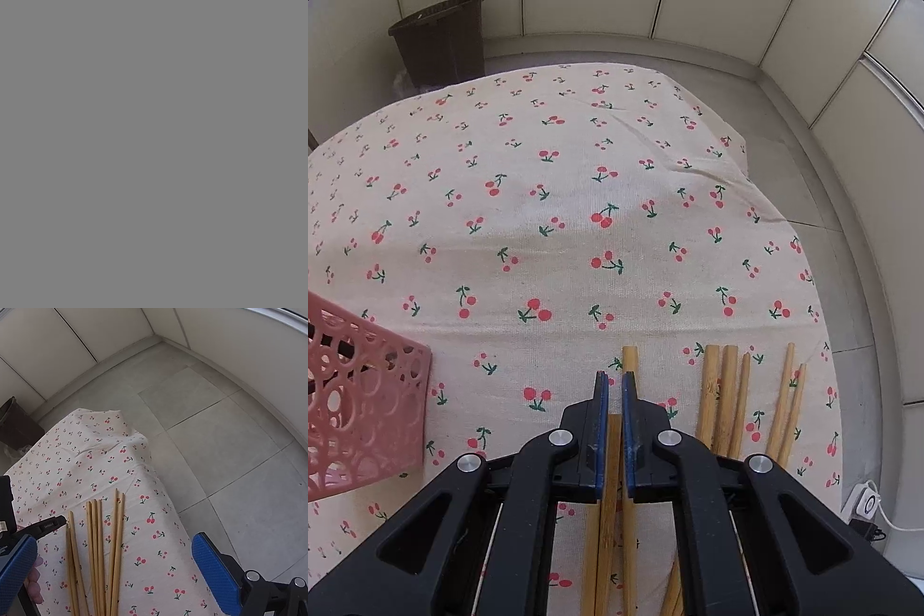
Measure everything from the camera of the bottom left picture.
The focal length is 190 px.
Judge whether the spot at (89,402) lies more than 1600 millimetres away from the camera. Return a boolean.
False

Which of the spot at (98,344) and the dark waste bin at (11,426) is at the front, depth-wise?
dark waste bin at (11,426)

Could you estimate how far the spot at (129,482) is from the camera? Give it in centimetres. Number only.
32.7

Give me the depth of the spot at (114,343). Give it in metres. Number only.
0.984

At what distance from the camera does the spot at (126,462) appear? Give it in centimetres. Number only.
35.4

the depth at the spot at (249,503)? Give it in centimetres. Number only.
48.5

